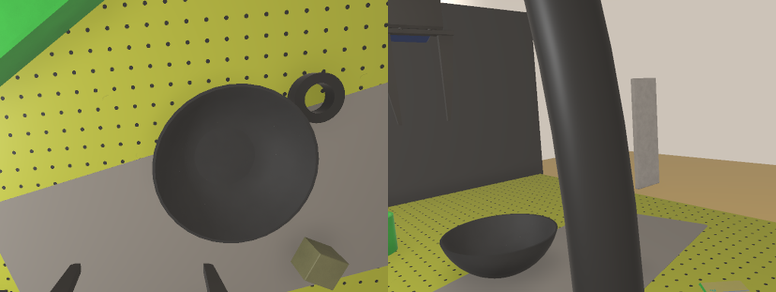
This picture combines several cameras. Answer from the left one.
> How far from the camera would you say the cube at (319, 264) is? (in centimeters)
approximately 36.2 centimeters
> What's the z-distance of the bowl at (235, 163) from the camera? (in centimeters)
approximately 36.0 centimeters
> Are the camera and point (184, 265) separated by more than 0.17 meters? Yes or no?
yes
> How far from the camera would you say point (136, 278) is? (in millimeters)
approximately 384 millimeters
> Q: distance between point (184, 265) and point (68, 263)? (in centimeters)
approximately 15.4 centimeters
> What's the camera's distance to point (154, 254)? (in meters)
approximately 0.379 meters
